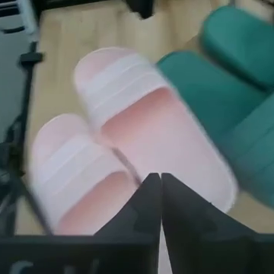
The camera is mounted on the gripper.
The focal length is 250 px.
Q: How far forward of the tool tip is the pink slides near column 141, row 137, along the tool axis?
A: 0.17 m more.
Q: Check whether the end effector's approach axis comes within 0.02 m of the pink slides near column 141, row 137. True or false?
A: false
